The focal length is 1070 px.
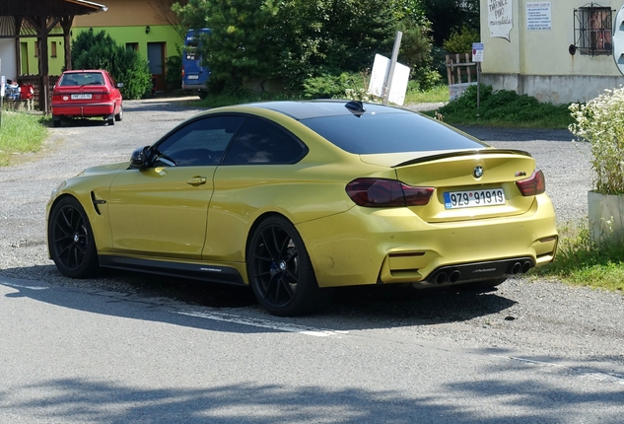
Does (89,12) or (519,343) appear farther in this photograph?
(89,12)

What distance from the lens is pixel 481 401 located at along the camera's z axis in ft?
17.3

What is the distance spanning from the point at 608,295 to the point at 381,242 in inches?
82.9

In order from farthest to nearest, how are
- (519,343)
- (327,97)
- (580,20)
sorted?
1. (327,97)
2. (580,20)
3. (519,343)

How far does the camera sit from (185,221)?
26.7 ft

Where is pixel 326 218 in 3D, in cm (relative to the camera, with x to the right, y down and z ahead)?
(10, 4, 706)

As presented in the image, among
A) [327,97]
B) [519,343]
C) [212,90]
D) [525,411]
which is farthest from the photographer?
[212,90]

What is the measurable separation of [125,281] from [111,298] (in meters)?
0.81

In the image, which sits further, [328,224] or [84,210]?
[84,210]

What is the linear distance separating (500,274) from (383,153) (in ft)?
3.72

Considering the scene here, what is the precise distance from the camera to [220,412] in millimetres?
5203

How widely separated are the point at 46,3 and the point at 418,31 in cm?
1383

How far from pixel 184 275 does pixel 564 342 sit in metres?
3.00

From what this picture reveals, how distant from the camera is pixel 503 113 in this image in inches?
1067

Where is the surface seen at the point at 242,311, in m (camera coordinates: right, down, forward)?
(-0.50, 0.71, 7.73)

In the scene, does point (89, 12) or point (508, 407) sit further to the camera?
point (89, 12)

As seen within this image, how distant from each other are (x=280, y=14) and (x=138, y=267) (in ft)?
105

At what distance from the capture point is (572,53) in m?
26.3

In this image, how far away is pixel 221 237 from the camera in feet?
25.7

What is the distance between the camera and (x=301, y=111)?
8070mm

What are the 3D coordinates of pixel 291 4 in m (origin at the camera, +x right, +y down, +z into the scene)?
(-0.76, -7.58, 39.25)

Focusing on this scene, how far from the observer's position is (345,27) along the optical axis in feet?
131

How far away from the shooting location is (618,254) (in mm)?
8804
